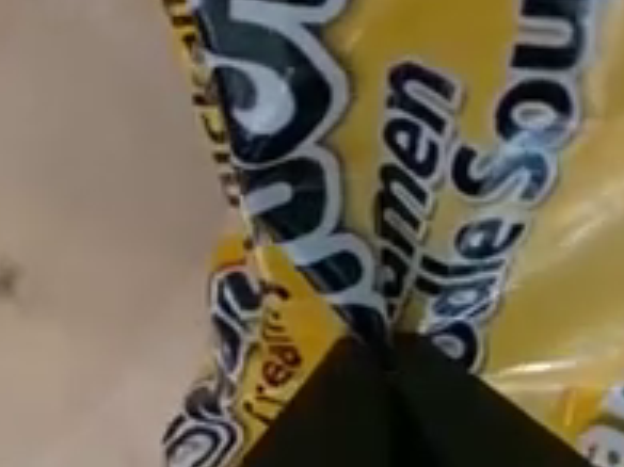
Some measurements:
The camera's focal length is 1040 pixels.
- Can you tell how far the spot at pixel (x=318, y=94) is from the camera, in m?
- Close to 0.093 metres.
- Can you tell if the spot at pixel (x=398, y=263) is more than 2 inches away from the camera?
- Yes.
